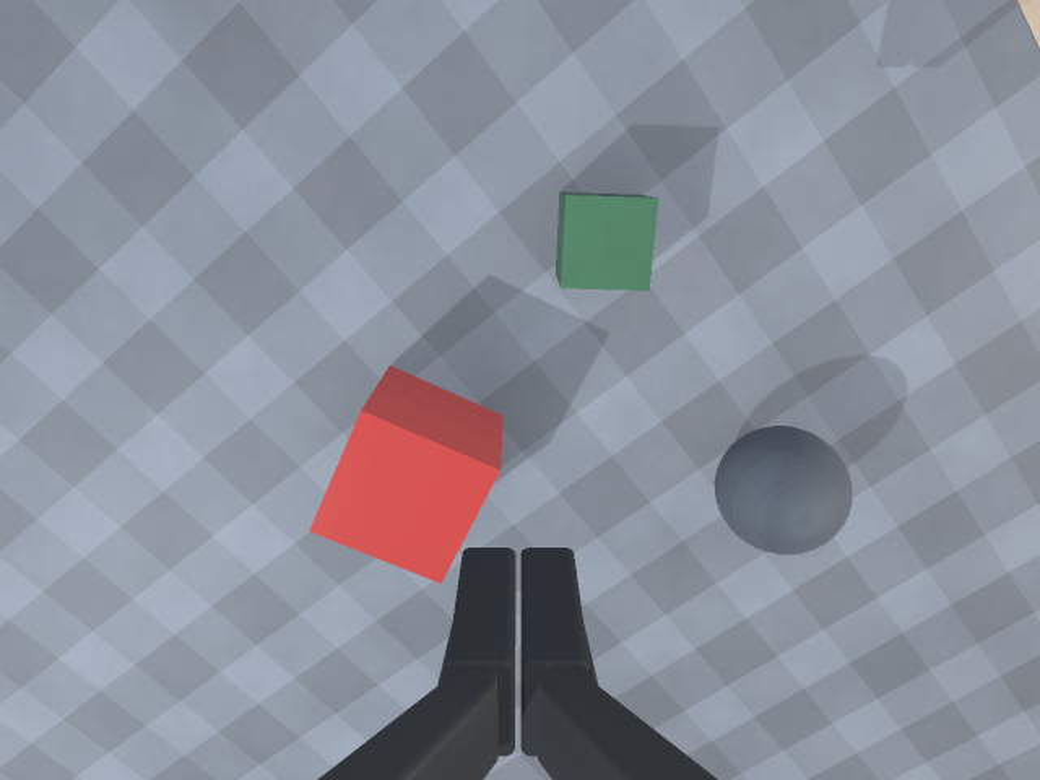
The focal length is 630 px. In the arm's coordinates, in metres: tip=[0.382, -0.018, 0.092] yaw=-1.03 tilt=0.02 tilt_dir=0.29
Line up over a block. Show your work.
Block: pixel (411, 475)
Spot straight below the gripper: (516, 359)
Error right in the image ≈ -0.035 m
Error up in the image ≈ -0.026 m
Image right, in the arm's axes = (cos(yaw), sin(yaw)) = (cos(-1.03), sin(-1.03)) = (0.515, -0.857)
Image up, in the arm's axes = (-sin(yaw), cos(yaw)) = (0.857, 0.515)
Move = error right · image right + error up · image up = -0.035 · (0.515, -0.857) + (-0.026) · (0.857, 0.515) = (-0.040, 0.017) m
Target = tip + move = (0.382, -0.018) + (-0.040, 0.017) = (0.342, -0.001) m
Length of the move = √((-0.040)² + 0.017²) = 0.043 m
Lined up to begin with (within 0.02 m)? 0.043 ≥ 0.02, so no
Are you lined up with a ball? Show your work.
Ball: pixel (784, 489)
Spot straight below the gripper: (516, 359)
Error right in the image ≈ 0.095 m
Error up in the image ≈ -0.034 m
Image right, in the arm's axes = (cos(yaw), sin(yaw)) = (cos(-1.03), sin(-1.03)) = (0.515, -0.857)
Image up, in the arm's axes = (-sin(yaw), cos(yaw)) = (0.857, 0.515)
Move = error right · image right + error up · image up = 0.095 · (0.515, -0.857) + (-0.034) · (0.857, 0.515) = (0.020, -0.099) m
Target = tip + move = (0.382, -0.018) + (0.020, -0.099) = (0.402, -0.117) m
Length of the move = √(0.020² + (-0.099)²) = 0.101 m
Lined up (within 0.02 m)? 0.101 ≥ 0.02, so no
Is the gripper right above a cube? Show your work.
Cube: pixel (605, 241)
Spot straight below the gripper: (516, 359)
Error right in the image ≈ 0.030 m
Error up in the image ≈ 0.051 m
Image right, in the arm's axes = (cos(yaw), sin(yaw)) = (cos(-1.03), sin(-1.03)) = (0.515, -0.857)
Image up, in the arm's axes = (-sin(yaw), cos(yaw)) = (0.857, 0.515)
Move = error right · image right + error up · image up = 0.030 · (0.515, -0.857) + 0.051 · (0.857, 0.515) = (0.059, 0.001) m
Target = tip + move = (0.382, -0.018) + (0.059, 0.001) = (0.441, -0.017) m
Length of the move = √(0.059² + 0.001²) = 0.059 m
Lined up (within 0.02 m)? 0.059 ≥ 0.02, so no
